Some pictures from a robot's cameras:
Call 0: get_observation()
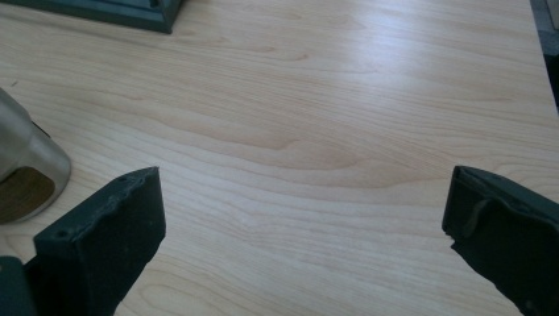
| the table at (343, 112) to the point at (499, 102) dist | 13.3 centimetres |
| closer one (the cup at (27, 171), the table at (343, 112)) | The cup |
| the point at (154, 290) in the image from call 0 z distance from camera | 16.5 centimetres |
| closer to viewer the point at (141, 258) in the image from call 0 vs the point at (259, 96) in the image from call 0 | The point at (141, 258) in the image from call 0 |
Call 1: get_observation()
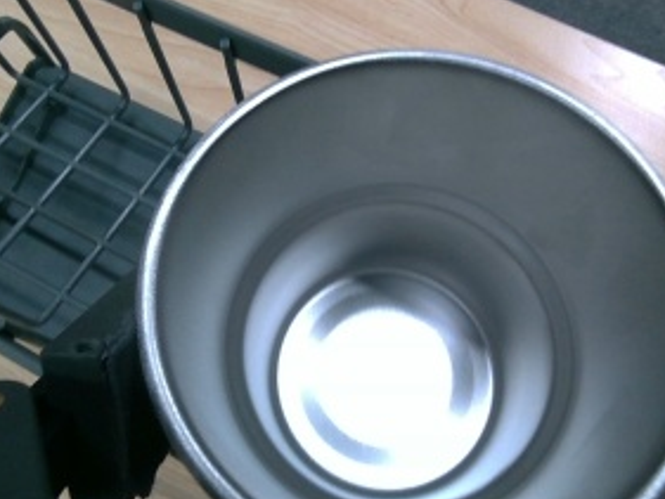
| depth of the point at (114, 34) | 26.8 centimetres |
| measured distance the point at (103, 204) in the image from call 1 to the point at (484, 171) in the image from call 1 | 15.3 centimetres |
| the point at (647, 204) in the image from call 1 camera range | 6.7 centimetres |
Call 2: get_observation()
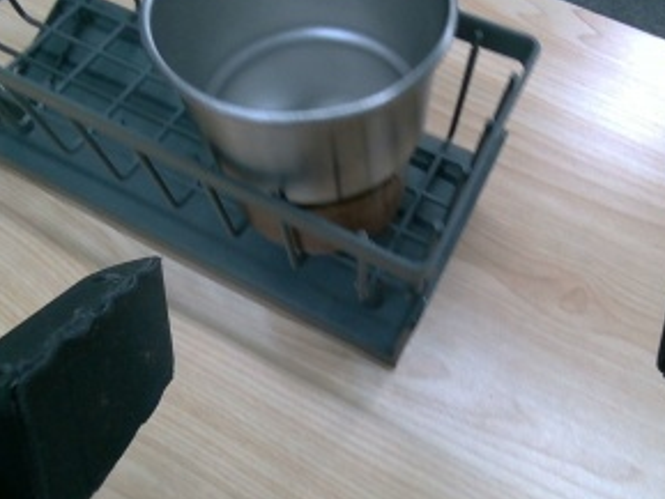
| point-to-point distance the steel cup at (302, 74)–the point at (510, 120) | 14.2 centimetres |
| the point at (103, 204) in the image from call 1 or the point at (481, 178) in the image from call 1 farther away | The point at (103, 204) in the image from call 1 |
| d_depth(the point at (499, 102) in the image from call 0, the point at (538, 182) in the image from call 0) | 3.9 centimetres |
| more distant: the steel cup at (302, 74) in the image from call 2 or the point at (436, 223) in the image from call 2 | The point at (436, 223) in the image from call 2 |
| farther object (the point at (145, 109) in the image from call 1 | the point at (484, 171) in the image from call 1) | The point at (145, 109) in the image from call 1 |
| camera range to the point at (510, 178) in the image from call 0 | 20.2 centimetres |
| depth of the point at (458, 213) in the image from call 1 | 9.6 centimetres |
